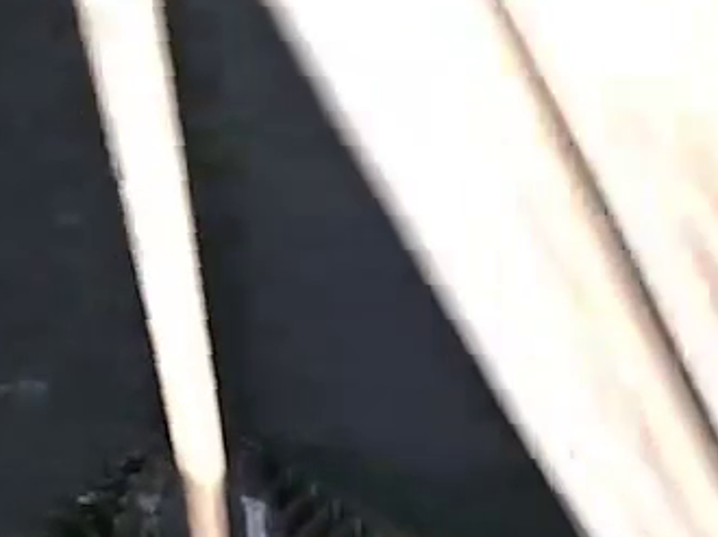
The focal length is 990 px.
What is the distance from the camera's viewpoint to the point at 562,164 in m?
0.12

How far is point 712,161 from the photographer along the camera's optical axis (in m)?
0.12

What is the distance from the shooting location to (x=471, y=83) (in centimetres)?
11.1

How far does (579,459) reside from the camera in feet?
0.42

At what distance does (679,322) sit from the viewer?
12.5cm

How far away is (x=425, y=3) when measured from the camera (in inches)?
4.22

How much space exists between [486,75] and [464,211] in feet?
0.05

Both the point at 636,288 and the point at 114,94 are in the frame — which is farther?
the point at 636,288

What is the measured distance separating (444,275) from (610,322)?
22 mm

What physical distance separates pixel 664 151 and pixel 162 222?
57mm

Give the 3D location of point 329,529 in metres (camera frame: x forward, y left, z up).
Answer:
(0.108, 0.003, -0.029)

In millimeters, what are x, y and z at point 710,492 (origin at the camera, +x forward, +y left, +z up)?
(134, -46, -30)

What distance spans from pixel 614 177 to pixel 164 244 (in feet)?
0.17

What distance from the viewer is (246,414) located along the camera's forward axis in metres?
0.12

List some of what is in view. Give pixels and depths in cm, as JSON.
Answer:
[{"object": "single chopstick", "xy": [151, 225], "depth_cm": 10.7}]

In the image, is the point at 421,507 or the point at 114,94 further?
the point at 421,507

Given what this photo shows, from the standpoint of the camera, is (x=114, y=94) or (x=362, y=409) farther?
(x=362, y=409)

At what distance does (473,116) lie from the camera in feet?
0.37
